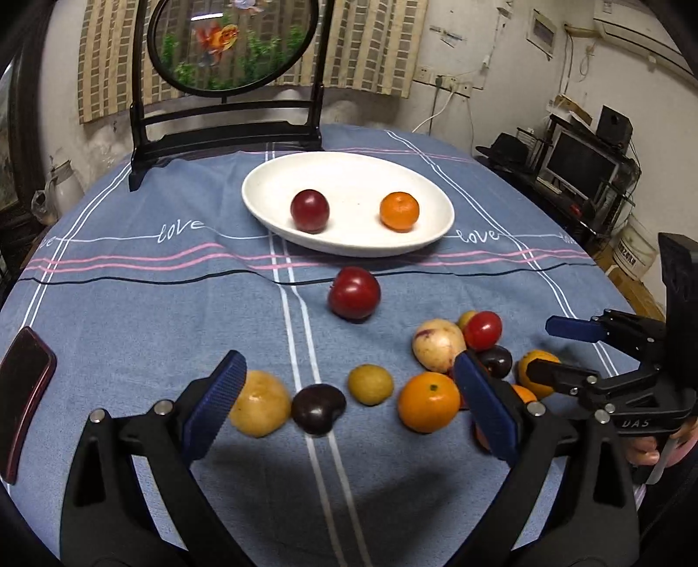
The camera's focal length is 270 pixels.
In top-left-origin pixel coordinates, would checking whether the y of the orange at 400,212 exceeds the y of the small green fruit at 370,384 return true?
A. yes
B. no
B
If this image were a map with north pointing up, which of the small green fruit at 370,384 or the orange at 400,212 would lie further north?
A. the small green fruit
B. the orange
B
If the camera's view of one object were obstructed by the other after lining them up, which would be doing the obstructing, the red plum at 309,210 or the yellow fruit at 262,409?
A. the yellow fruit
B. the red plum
A
